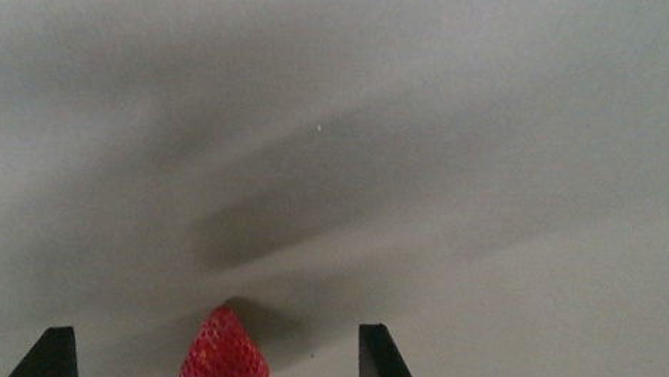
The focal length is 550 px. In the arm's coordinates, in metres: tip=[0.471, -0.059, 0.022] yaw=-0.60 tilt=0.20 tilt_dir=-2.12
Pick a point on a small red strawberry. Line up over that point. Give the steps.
Small red strawberry: pixel (225, 376)
Where the gripper would land: (222, 281)
Error right in the image ≈ 0.001 m
Error up in the image ≈ -0.026 m
Image right, in the arm's axes = (cos(yaw), sin(yaw)) = (cos(-0.60), sin(-0.60)) = (0.825, -0.565)
Image up, in the arm's axes = (-sin(yaw), cos(yaw)) = (0.565, 0.825)
Move = error right · image right + error up · image up = 0.001 · (0.825, -0.565) + (-0.026) · (0.565, 0.825) = (-0.014, -0.022) m
New position = tip + move = (0.471, -0.059) + (-0.014, -0.022) = (0.457, -0.081) m
Distance to move = √((-0.014)² + (-0.022)²) = 0.026 m
Lined up already (within 0.02 m)? 0.026 ≥ 0.02, so no
